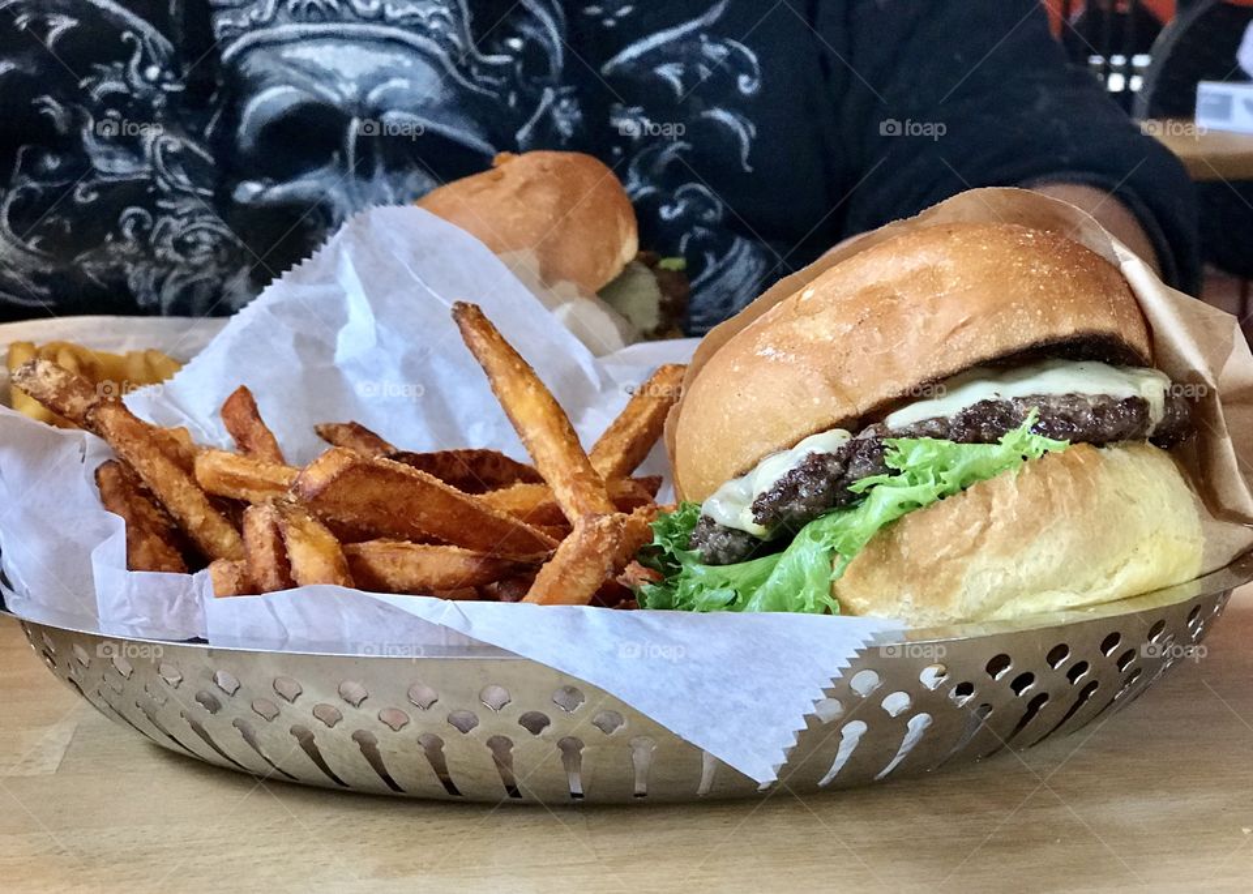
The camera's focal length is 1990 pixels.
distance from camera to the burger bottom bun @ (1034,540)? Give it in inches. approx. 16.7 in
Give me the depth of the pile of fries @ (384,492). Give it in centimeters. approx. 44.9 cm
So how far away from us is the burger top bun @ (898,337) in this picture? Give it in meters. approx. 0.446 m
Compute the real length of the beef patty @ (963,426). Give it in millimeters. approx. 112 mm
